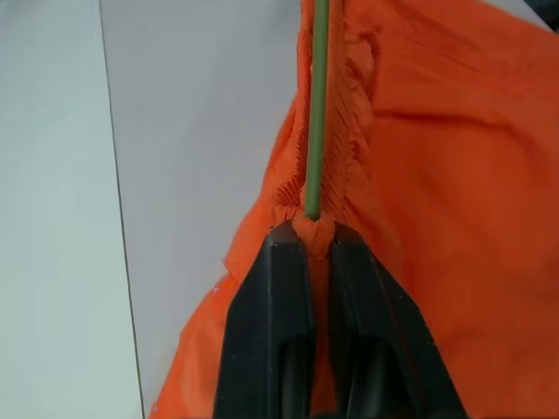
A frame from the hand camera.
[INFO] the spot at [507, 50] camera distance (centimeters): 23.3
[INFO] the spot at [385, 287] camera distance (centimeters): 7.0
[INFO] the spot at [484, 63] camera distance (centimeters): 23.8
